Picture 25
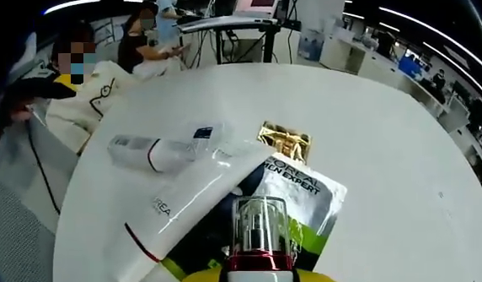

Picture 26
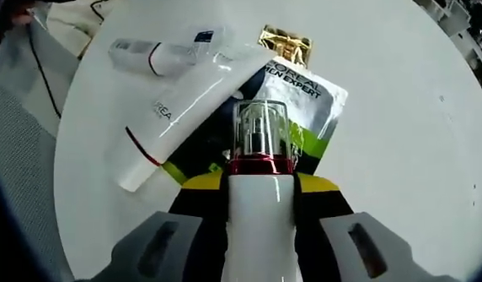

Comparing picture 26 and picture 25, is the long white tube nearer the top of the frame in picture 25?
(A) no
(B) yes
(A)
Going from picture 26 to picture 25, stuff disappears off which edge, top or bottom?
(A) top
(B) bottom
(B)
